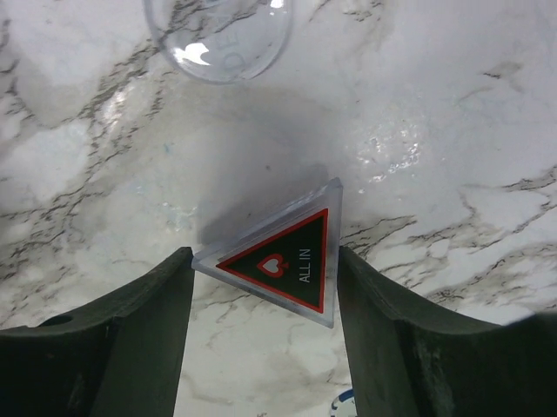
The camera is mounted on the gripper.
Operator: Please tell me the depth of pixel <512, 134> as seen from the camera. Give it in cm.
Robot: 14
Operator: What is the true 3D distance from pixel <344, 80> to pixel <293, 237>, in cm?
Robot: 6
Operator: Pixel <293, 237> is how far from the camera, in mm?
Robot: 135
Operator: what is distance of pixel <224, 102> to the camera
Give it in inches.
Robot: 5
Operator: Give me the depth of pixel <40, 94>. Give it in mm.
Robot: 133
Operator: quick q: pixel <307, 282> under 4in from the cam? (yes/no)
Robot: No.
